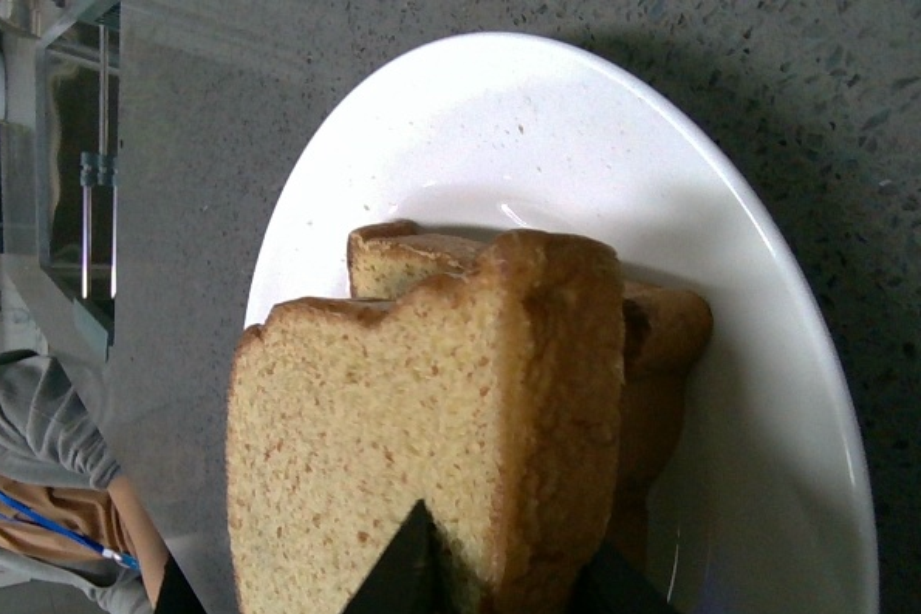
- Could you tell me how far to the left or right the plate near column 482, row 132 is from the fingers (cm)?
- Something like 0.5 centimetres right.
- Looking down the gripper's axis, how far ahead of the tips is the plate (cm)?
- About 7.7 centimetres.
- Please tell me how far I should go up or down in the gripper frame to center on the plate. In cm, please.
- 4.8 centimetres up relative to the gripper axis.
